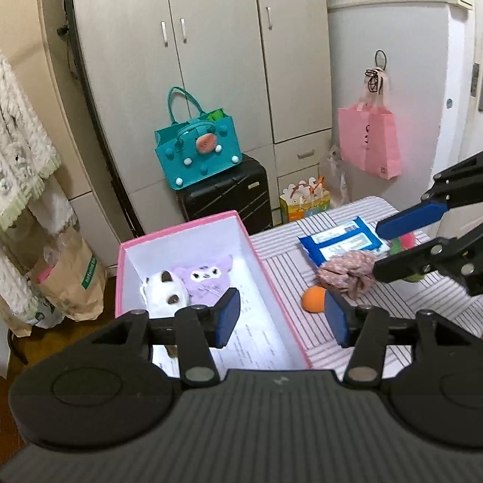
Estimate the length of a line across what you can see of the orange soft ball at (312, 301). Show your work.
Actual span ≈ 4.3 cm
Edge pixels: (311, 313), (314, 285)
Span in the image = √((314 − 311)² + (313 − 285)²) = 28 px
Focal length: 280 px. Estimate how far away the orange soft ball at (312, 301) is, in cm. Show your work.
Distance = focal length × actual span ÷ span in the image = 280 × 4.3 ÷ 28 = 43.0 cm
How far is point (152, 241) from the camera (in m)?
0.428
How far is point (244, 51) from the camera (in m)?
0.972
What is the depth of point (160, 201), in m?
1.171
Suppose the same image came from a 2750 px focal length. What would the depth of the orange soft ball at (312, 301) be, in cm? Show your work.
Distance = focal length × actual span ÷ span in the image = 2750 × 4.3 ÷ 28 = 422.3 cm
